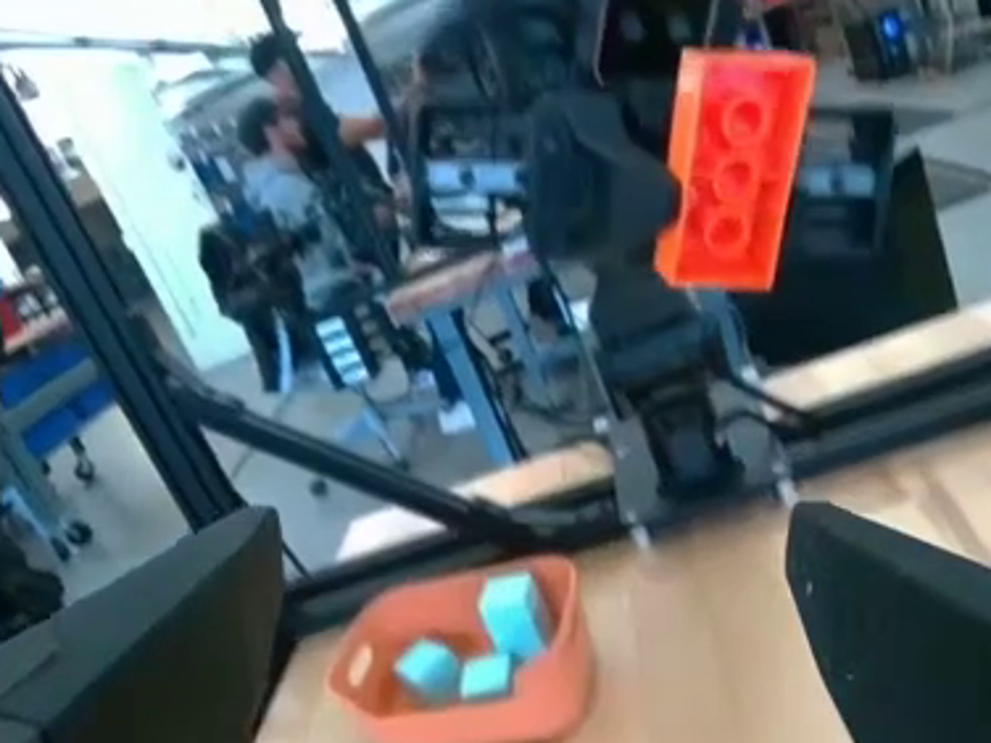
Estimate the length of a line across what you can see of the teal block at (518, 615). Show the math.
Actual size ≈ 3.7 cm
Edges: (485, 630), (544, 605)
Apparent size = √((544 − 485)² + (630 − 605)²) = 64 px
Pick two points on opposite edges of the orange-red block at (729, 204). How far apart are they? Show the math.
Actual size ≈ 6.3 cm
Edges: (719, 286), (749, 54)
Apparent size = √((749 − 719)² + (286 − 54)²) = 234 px
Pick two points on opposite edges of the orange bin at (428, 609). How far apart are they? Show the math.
Actual size ≈ 16.0 cm
Edges: (334, 690), (590, 638)
Apparent size = √((590 − 334)² + (690 − 638)²) = 261 px
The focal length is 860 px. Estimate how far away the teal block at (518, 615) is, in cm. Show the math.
Depth = focal length × actual size / apparent size = 860 × 3.7 / 64 = 49.7 cm
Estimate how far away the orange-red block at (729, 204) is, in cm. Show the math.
Depth = focal length × actual size / apparent size = 860 × 6.3 / 234 = 23.2 cm
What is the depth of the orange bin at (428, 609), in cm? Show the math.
Depth = focal length × actual size / apparent size = 860 × 16.0 / 261 = 52.7 cm
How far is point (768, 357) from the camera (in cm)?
261.3
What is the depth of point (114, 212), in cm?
486.3
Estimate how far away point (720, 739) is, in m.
0.427
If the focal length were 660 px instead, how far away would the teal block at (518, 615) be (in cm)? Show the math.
Depth = focal length × actual size / apparent size = 660 × 3.7 / 64 = 38.2 cm
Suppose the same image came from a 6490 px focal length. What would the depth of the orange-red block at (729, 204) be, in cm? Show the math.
Depth = focal length × actual size / apparent size = 6490 × 6.3 / 234 = 174.7 cm
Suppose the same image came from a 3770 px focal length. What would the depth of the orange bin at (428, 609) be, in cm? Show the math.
Depth = focal length × actual size / apparent size = 3770 × 16.0 / 261 = 231.1 cm
